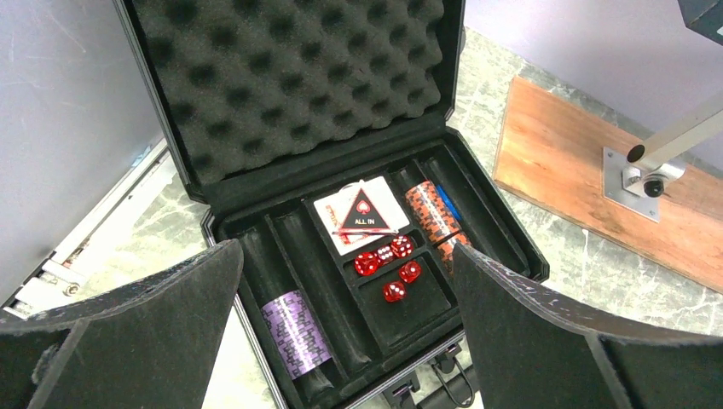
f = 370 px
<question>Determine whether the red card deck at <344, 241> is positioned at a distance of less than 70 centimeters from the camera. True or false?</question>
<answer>True</answer>
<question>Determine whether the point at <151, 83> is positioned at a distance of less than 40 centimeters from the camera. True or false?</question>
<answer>True</answer>
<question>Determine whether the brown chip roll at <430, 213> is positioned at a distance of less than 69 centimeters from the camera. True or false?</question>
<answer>True</answer>
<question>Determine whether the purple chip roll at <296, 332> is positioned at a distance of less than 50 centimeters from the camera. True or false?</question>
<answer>True</answer>
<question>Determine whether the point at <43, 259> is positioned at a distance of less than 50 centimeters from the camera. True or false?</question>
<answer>True</answer>
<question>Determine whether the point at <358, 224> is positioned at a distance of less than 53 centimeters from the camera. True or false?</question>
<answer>True</answer>
